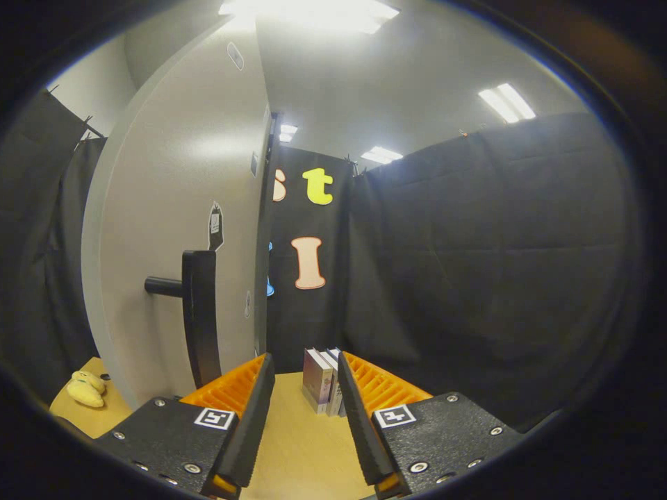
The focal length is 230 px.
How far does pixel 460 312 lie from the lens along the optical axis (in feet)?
2.477

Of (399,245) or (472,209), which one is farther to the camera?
(399,245)

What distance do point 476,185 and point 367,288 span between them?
82.0 centimetres

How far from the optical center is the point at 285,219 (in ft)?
4.118

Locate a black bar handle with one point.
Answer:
(199,315)

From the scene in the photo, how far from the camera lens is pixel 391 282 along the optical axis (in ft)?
3.626

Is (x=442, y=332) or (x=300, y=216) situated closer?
(x=442, y=332)

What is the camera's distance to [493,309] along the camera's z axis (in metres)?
0.636

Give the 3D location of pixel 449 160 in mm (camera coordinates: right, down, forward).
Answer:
(529, -455, 848)

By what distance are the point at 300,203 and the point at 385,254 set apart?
23.26 inches

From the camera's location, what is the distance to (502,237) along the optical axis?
64.1 cm

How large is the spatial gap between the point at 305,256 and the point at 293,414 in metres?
0.923

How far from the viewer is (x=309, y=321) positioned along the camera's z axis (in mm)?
1216

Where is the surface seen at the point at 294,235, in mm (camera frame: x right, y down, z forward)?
(-215, -93, 1262)

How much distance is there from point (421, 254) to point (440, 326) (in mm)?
367

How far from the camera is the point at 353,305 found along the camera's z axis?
48.57 inches

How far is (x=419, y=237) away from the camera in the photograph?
99.2cm

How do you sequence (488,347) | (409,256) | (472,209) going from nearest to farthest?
(488,347), (472,209), (409,256)

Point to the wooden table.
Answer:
(303, 444)
